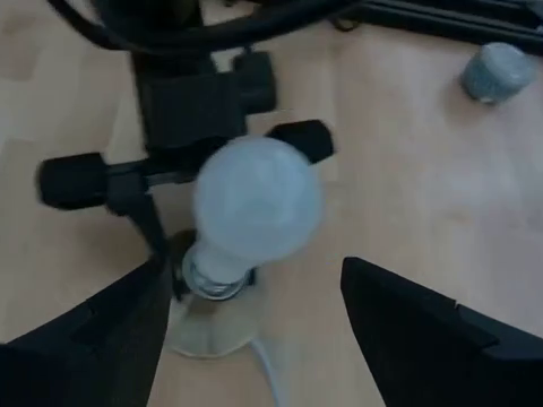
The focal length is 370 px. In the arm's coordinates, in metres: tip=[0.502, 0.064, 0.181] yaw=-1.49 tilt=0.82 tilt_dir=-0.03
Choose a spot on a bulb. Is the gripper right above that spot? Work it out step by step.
Bulb: at (258, 197)
Going straight down, the gripper lands at: (204, 337)
Error right in the image: about 0.011 m
Error up in the image: about 0.042 m
Image right, in the arm's axes = (cos(yaw), sin(yaw)) = (cos(-1.49), sin(-1.49)) = (0.081, -0.997)
Image up, in the arm's axes = (-sin(yaw), cos(yaw)) = (0.997, 0.081)
Move = error right * image right + error up * image up = 0.011 * (0.081, -0.997) + 0.042 * (0.997, 0.081) = (0.043, -0.008) m
Goal = tip + move = (0.502, 0.064) + (0.043, -0.008) = (0.545, 0.056) m
Distance to move = sqrt(0.043^2 + (-0.008)^2) = 0.044 m
Lined up (within 0.02 m)? 0.044 >= 0.02, so no
